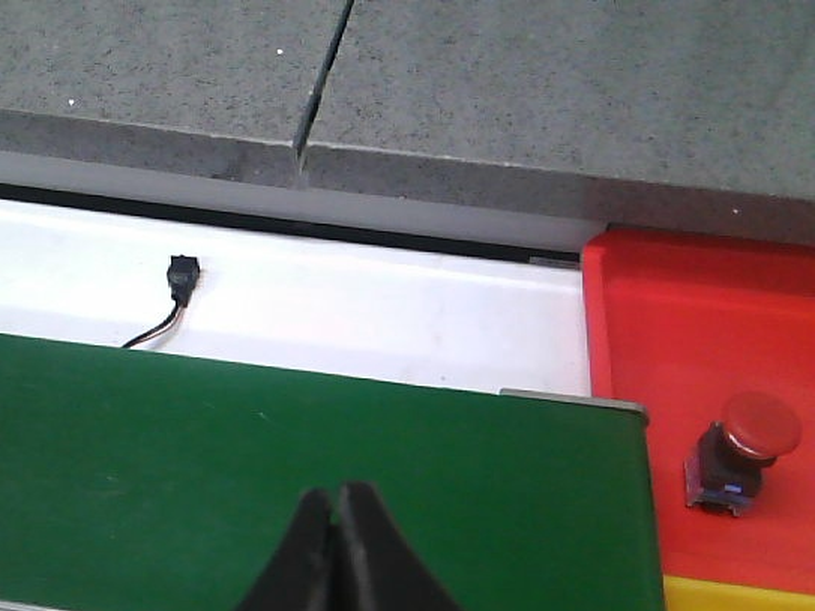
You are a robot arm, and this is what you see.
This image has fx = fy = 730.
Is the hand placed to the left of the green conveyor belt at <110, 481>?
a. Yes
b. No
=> b
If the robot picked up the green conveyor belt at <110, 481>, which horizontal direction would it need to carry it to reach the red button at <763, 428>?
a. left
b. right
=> b
